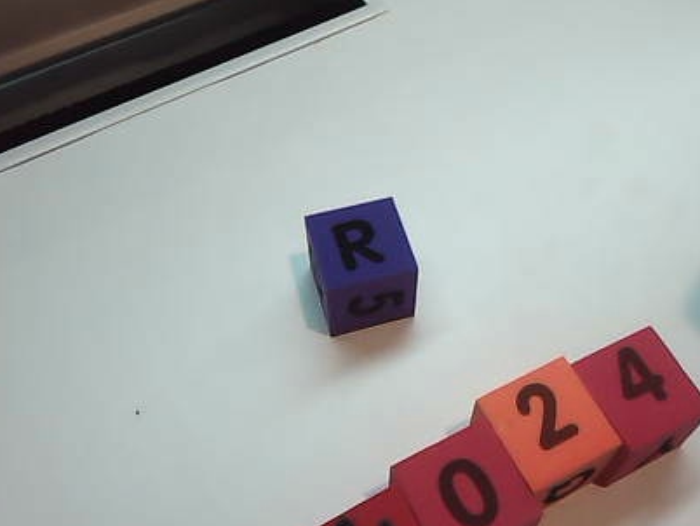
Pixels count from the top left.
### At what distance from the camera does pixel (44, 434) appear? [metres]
0.425 m

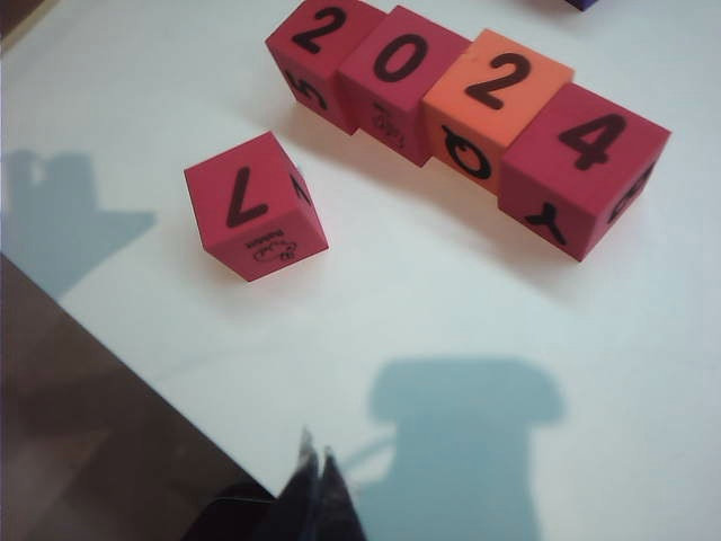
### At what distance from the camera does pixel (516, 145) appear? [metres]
0.229 m

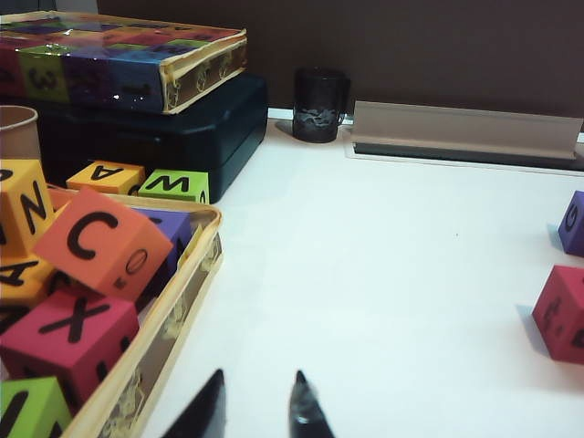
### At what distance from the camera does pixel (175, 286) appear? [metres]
0.272 m

